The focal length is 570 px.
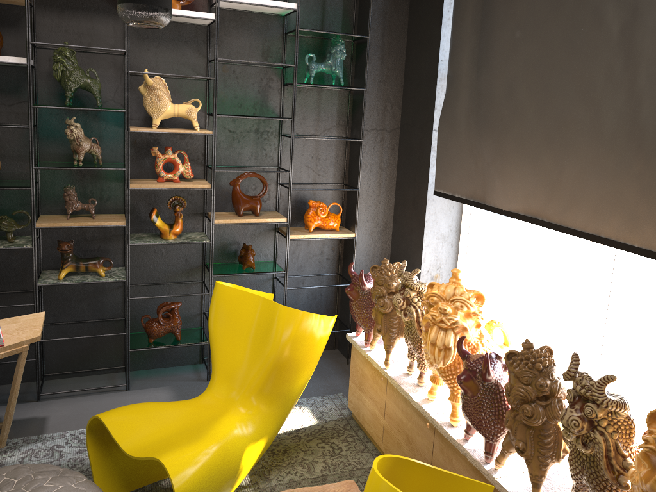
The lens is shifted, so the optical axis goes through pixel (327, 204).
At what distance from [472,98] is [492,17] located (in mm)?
449

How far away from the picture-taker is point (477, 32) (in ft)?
10.5

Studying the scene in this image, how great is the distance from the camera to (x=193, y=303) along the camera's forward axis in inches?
152

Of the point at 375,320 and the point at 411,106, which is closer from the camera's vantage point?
the point at 375,320

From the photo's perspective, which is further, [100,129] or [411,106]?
[411,106]

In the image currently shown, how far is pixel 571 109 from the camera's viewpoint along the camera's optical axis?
2521 millimetres

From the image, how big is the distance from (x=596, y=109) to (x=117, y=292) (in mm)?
2966

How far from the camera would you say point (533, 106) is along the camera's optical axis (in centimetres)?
273

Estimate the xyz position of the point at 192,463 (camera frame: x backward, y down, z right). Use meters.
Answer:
(-2.22, 1.01, -0.53)

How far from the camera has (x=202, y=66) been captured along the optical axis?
362cm

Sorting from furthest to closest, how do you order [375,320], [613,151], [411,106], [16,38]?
[411,106]
[16,38]
[375,320]
[613,151]

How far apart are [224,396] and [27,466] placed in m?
0.85

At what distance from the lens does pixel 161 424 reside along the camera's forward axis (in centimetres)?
252

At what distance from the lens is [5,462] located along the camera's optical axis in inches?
109

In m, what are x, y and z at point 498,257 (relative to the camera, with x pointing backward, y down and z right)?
(-4.51, 0.42, 1.35)

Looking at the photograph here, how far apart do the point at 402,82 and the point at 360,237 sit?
1.12 m

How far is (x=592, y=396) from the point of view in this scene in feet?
5.30

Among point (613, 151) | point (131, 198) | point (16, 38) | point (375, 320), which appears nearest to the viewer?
point (613, 151)

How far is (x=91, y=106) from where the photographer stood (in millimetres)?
3427

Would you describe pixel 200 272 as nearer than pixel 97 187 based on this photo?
No

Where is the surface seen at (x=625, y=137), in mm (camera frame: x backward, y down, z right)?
(-2255, -269, 1184)

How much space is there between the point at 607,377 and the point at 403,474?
0.63m

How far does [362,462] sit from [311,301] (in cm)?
143
